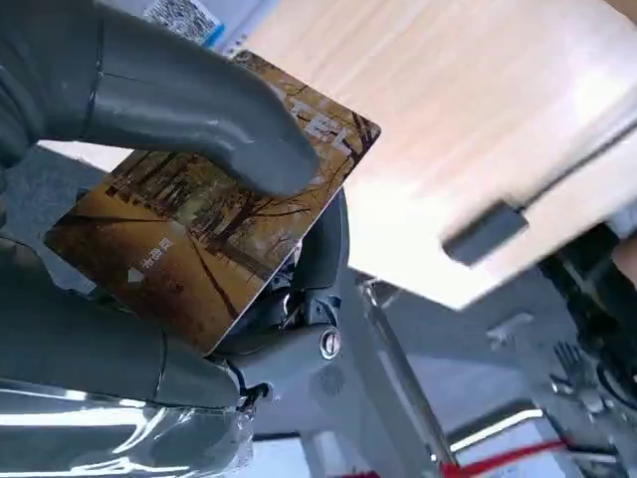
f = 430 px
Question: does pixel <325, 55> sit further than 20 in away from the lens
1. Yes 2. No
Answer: 2

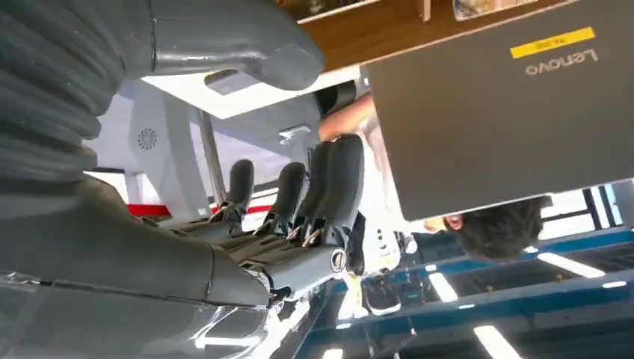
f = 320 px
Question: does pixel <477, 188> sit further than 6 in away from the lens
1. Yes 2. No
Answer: 1

